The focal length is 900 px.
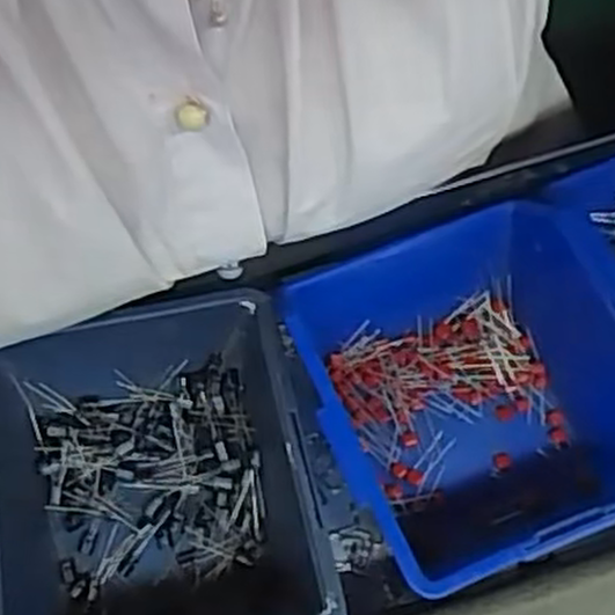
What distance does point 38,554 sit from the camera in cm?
33.4

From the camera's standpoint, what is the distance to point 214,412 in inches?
14.58

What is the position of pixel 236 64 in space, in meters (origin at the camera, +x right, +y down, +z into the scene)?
(-0.022, -0.073, 0.276)

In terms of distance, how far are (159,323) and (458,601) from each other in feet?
0.502

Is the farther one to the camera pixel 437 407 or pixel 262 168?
pixel 437 407

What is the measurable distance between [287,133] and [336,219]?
0.165 ft

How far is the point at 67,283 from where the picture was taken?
0.299 m

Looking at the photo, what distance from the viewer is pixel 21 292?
295 mm

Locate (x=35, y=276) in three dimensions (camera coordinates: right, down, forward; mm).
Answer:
(-90, -10, 292)

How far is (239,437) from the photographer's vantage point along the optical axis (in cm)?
36.3

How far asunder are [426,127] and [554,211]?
0.078 meters

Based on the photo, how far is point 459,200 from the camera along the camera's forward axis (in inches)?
15.57

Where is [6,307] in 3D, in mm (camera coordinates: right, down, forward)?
(-102, 0, 297)

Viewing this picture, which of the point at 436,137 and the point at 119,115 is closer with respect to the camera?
the point at 119,115

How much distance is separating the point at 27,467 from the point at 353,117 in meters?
0.184

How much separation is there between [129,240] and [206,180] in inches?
1.27

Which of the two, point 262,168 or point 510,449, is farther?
point 510,449

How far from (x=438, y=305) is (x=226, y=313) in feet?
0.310

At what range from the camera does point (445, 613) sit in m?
0.302

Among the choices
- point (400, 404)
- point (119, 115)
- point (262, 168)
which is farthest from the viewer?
point (400, 404)

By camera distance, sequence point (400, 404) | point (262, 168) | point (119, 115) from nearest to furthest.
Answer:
point (119, 115)
point (262, 168)
point (400, 404)

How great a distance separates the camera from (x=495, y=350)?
15.40 inches

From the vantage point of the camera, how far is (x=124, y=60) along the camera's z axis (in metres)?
0.260
